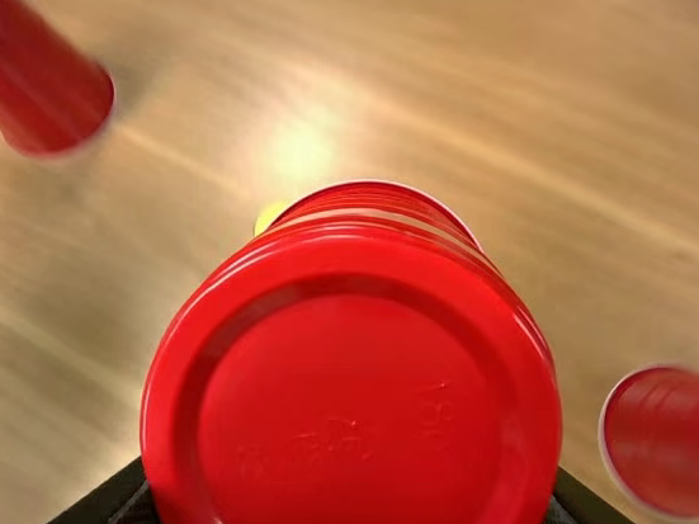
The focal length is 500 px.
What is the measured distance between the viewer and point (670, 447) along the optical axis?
0.854 feet

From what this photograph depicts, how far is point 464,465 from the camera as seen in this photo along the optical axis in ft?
0.235

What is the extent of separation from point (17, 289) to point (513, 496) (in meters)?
0.392

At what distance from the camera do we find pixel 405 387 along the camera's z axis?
7.1cm

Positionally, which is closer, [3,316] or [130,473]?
[130,473]

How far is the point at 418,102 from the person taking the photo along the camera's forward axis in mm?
383

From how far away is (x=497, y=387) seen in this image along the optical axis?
0.231 feet

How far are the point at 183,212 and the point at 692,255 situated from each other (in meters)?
0.367

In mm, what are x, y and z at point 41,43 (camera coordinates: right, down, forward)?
(-202, -143, 323)

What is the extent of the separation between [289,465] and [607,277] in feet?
1.086

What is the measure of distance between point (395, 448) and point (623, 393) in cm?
30.4

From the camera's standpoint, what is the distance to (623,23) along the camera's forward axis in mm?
395

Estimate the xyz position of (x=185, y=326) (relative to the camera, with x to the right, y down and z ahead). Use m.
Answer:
(-0.024, 0.009, 0.071)

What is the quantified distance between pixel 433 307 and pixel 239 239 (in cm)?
30.6

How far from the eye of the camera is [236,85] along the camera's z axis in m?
0.393

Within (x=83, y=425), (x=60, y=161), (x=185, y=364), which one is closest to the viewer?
(x=185, y=364)

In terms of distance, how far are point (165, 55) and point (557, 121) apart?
314 mm

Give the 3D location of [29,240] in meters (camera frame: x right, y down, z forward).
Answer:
(-0.240, -0.016, 0.365)

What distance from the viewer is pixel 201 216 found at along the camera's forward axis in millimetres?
366

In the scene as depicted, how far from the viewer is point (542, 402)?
7.0 cm

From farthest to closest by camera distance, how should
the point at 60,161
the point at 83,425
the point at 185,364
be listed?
the point at 60,161
the point at 83,425
the point at 185,364

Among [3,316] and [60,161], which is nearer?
[3,316]

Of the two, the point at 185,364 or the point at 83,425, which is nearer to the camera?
the point at 185,364
